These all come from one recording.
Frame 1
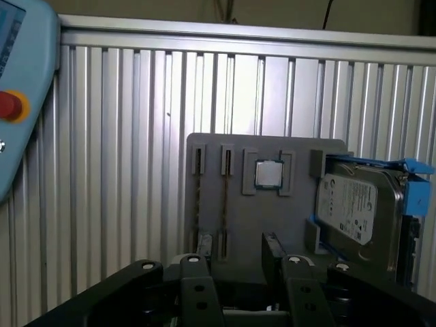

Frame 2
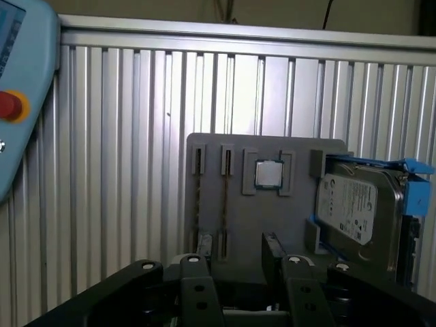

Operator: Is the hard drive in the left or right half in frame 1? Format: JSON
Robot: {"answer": "right"}
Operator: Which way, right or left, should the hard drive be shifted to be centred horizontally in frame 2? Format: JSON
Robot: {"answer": "left"}
